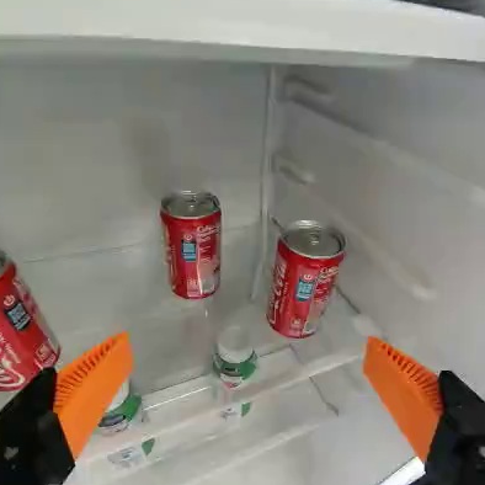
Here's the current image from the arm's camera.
> How wide is the smaller-looking red can at pixel column 188, row 214 where the fingers would close on it, in mm? Reply in plain English.
The width across the smaller-looking red can at pixel column 188, row 214 works out to 51 mm.
> The smaller-looking red can at pixel column 188, row 214 length, in mm? Reply in plain English.
The longest measurement of the smaller-looking red can at pixel column 188, row 214 is around 109 mm.
